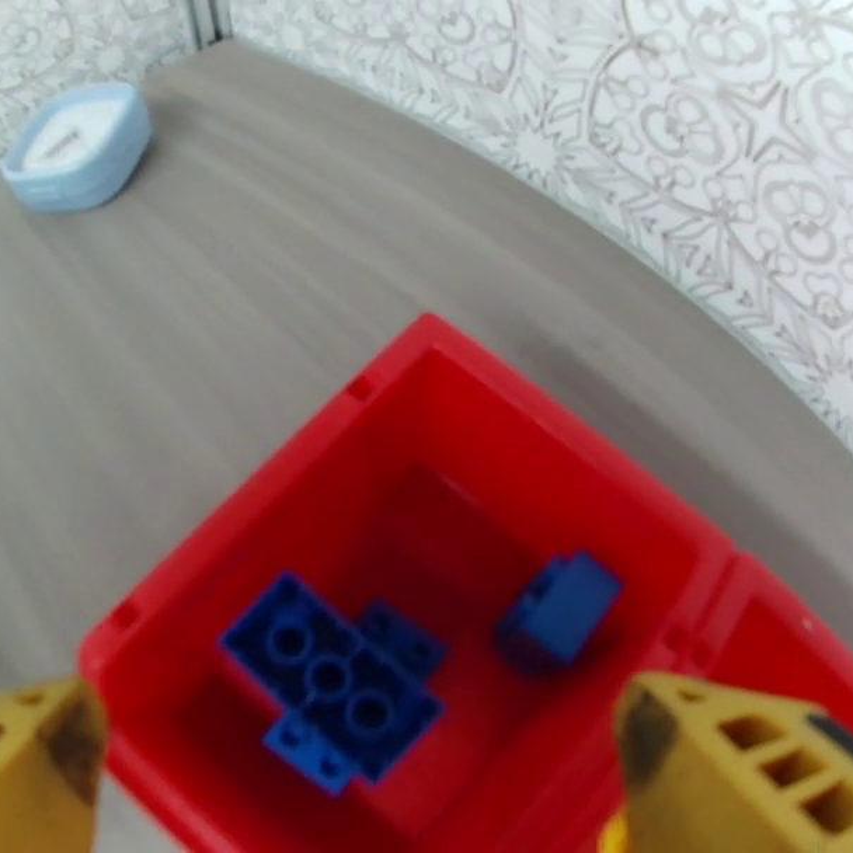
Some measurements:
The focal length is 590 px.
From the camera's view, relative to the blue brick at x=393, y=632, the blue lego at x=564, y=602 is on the right.
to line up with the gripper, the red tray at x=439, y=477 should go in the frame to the left.
